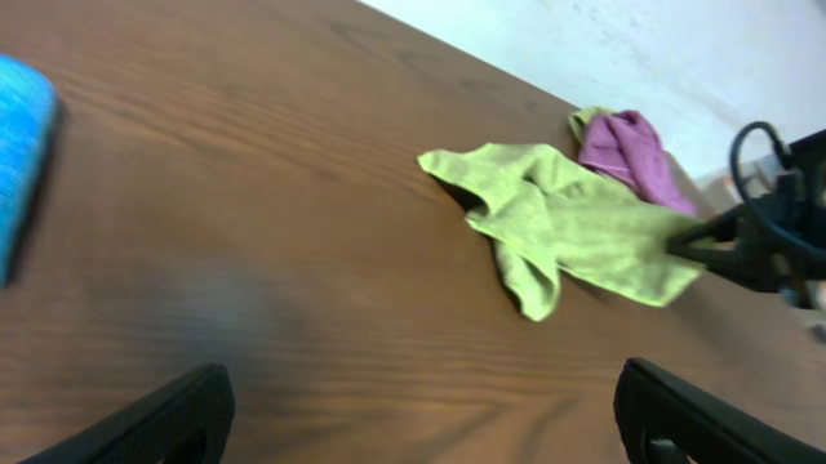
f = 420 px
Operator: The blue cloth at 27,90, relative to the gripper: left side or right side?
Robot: Horizontally, the blue cloth at 27,90 is offset from the gripper to the left.
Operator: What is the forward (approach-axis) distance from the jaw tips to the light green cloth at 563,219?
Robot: Projected onto the approach axis, the distance from the fingertips to the light green cloth at 563,219 comes to 32 centimetres.
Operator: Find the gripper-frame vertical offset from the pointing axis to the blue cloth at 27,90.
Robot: The gripper's vertical error to the blue cloth at 27,90, expressed in its own frame, is 4 centimetres up.
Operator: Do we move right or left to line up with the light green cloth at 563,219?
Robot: To reach the light green cloth at 563,219, the hand has to go right.
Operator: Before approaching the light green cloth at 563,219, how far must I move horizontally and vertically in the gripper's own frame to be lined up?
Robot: The sideways and vertical offset from the gripper's axis to the light green cloth at 563,219 is 15 centimetres right and 10 centimetres down.
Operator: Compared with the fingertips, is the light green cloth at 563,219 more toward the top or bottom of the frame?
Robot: The light green cloth at 563,219 is closer to the top edge than the fingertips.
